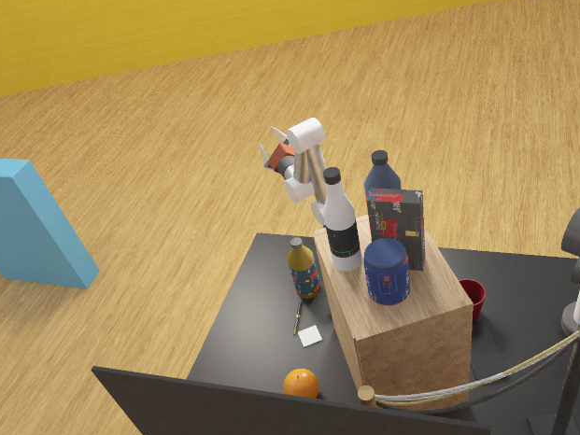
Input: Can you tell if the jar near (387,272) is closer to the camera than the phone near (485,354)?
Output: Yes
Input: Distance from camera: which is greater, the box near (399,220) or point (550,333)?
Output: Point (550,333)
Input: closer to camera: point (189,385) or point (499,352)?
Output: Point (189,385)
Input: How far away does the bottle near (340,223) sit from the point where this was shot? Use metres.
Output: 1.03 m
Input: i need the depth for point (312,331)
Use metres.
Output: 1.44 m
